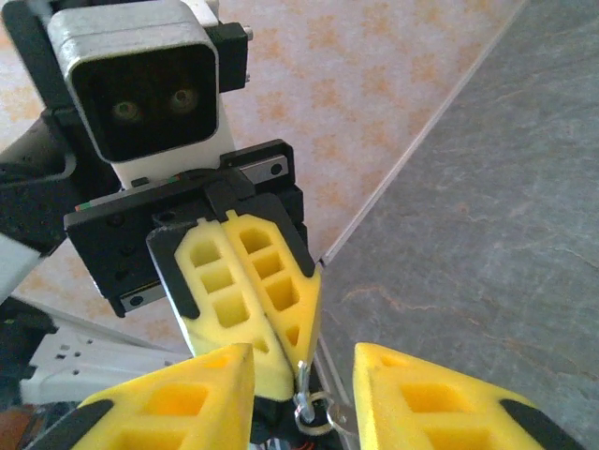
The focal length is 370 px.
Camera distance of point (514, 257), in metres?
0.372 metres.
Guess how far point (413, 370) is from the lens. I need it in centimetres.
7.4 centimetres.
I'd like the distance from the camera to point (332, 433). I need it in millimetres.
450 millimetres.
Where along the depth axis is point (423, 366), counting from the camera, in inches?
3.0 inches.
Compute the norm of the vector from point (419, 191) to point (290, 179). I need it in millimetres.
406 millimetres.
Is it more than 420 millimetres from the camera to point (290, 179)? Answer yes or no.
No.
